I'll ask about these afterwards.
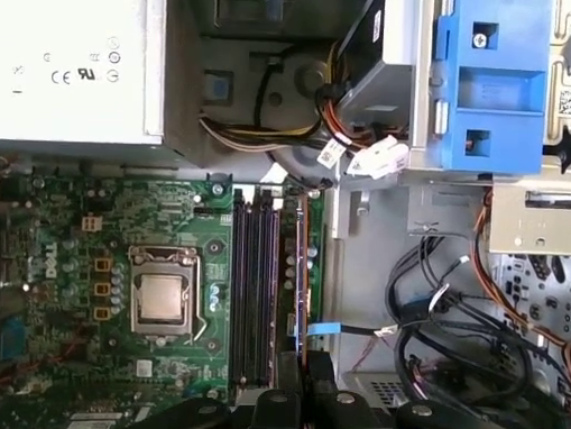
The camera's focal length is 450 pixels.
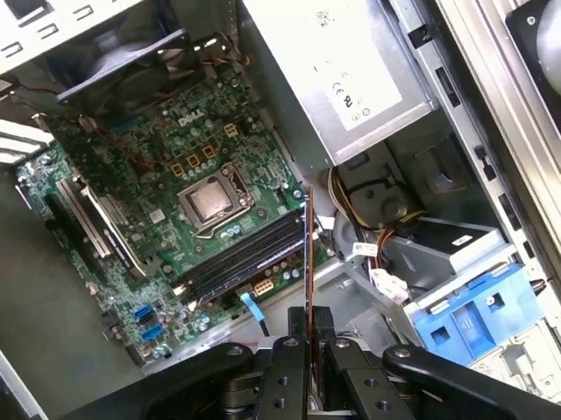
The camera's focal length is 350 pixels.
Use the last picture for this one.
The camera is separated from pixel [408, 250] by 304 mm.
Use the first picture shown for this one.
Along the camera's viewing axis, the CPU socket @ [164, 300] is 326 mm out.
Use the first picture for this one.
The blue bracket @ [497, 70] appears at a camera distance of 187 mm.
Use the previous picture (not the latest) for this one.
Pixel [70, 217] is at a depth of 323 mm.
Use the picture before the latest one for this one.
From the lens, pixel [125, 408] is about 291 mm away.
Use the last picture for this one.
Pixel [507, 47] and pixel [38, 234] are 550 mm apart.
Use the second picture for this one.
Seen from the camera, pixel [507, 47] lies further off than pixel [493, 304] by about 163 mm.
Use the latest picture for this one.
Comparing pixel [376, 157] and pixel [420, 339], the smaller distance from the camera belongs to pixel [420, 339].
